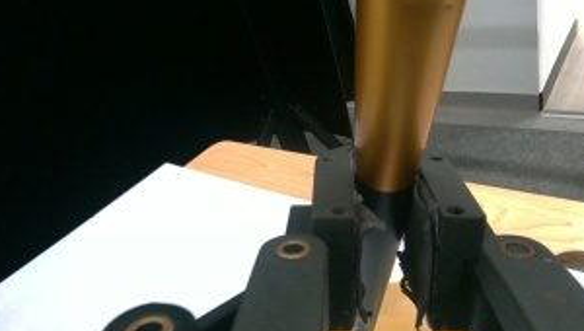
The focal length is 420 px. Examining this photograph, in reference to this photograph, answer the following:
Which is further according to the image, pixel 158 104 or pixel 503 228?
pixel 158 104

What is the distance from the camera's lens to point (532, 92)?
151.7 centimetres

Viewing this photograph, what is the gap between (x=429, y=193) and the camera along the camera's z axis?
8.3 centimetres

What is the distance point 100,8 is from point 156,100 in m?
0.27

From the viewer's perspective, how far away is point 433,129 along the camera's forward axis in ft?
5.50

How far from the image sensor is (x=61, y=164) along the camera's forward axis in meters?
1.10

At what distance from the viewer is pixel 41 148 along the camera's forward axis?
1070mm

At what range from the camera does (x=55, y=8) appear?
3.433ft

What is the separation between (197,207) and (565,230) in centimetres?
39.5

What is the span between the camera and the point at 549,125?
1454mm

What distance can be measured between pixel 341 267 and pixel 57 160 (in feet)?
3.85

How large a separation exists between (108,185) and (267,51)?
0.66 m

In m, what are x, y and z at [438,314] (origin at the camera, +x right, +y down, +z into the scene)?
(0.028, 0.028, 0.077)

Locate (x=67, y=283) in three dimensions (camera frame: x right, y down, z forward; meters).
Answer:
(-0.240, 0.127, 0.484)

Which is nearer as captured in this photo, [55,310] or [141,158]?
[55,310]

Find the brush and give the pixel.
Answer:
(401, 98)

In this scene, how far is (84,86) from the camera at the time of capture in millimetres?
1116

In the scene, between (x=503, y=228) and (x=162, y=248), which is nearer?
(x=503, y=228)
